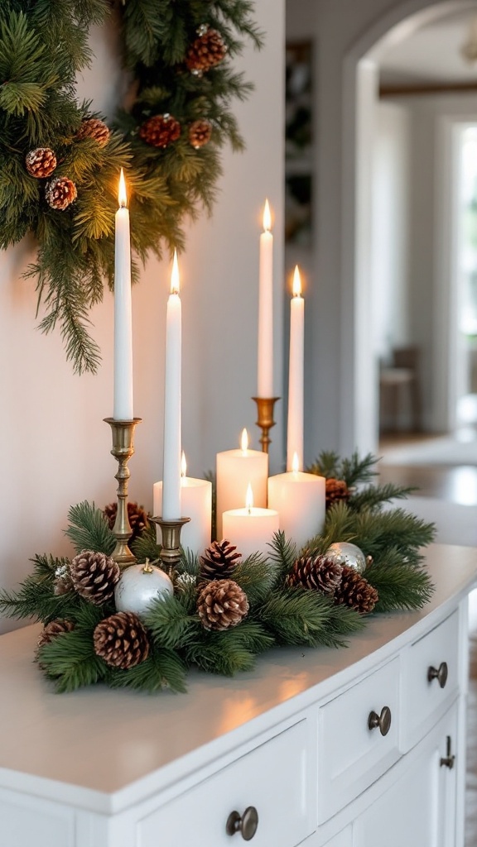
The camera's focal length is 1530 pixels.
What's the straight distance from the brown pinecone at <122, 640> over to the drawer front at <358, 739>?
Roughly 31 cm.

Under 80 cm from the camera, the brown pinecone at <122, 640>? Reply YES or NO.
NO

How much distance lies between the brass candlestick holder at <123, 480> and the silver bauble at <141, 588>, point to point?
Roughly 15 cm in a straight line.

Distance of pixel <64, 366> relative to pixel <252, 674>?
Roughly 52 cm in a straight line.

How far is pixel <93, 686> away from pixel <368, 703>?
I'd say 31 cm.

